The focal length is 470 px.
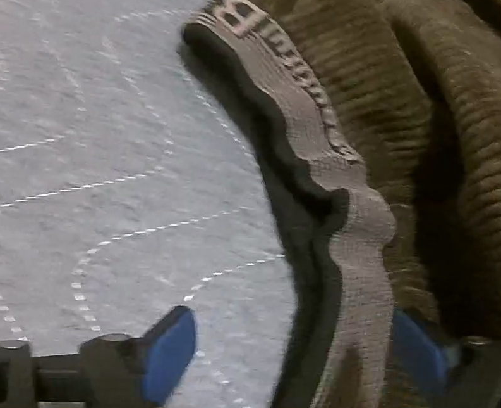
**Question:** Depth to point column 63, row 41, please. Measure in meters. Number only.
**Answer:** 0.273

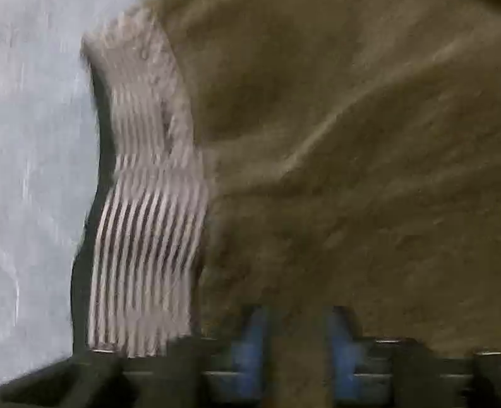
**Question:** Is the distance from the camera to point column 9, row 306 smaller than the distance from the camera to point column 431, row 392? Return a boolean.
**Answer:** false

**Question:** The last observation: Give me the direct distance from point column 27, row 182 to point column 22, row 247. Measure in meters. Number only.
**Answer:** 0.042

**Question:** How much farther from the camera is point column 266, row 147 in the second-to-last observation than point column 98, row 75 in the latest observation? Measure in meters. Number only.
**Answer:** 0.053

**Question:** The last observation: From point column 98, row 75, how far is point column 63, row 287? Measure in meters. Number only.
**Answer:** 0.106

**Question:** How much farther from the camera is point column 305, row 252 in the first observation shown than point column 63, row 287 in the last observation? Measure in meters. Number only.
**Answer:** 0.035

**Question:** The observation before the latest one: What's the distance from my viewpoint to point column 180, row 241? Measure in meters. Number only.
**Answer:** 0.239

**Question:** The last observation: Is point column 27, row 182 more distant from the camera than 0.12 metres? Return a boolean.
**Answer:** true

